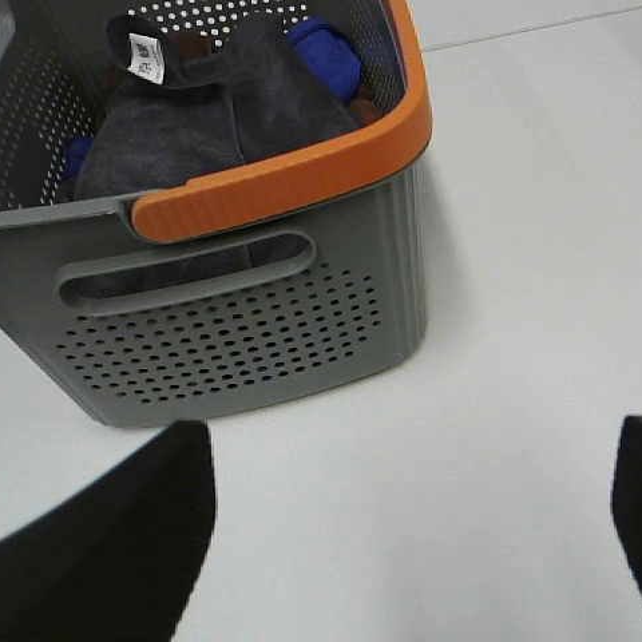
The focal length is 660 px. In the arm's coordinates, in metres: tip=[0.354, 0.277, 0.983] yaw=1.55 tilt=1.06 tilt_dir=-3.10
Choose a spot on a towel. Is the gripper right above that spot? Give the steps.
Towel: pixel (199, 126)
Where the gripper would land: below the picture
Gap right in the picture: about -0.169 m
Gap up in the picture: about 0.351 m
Picture right, in the arm's axes = (cos(yaw), sin(yaw)) = (cos(1.55), sin(1.55)) = (0.021, 1.000)
Picture up, in the arm's axes = (-sin(yaw), cos(yaw)) = (-1.000, 0.021)
Move = gap right * picture right + gap up * picture up = -0.169 * (0.021, 1.000) + 0.351 * (-1.000, 0.021) = (-0.355, -0.162) m
New position = tip + move = (0.354, 0.277) + (-0.355, -0.162) = (-0.001, 0.115) m
Distance to move = sqrt((-0.355)^2 + (-0.162)^2) = 0.390 m
Lined up (within 0.02 m)? 0.390 >= 0.02, so no
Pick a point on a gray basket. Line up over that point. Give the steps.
Gray basket: pixel (256, 336)
Where the gripper would land: below the picture
Gap right in the picture: about -0.100 m
Gap up in the picture: about 0.163 m
Picture right, in the arm's axes = (cos(yaw), sin(yaw)) = (cos(1.55), sin(1.55)) = (0.021, 1.000)
Picture up, in the arm's axes = (-sin(yaw), cos(yaw)) = (-1.000, 0.021)
Move = gap right * picture right + gap up * picture up = -0.100 * (0.021, 1.000) + 0.163 * (-1.000, 0.021) = (-0.165, -0.097) m
New position = tip + move = (0.354, 0.277) + (-0.165, -0.097) = (0.189, 0.180) m
Distance to move = sqrt((-0.165)^2 + (-0.097)^2) = 0.191 m
Lined up before the move (within 0.02 m)? 0.191 >= 0.02, so no
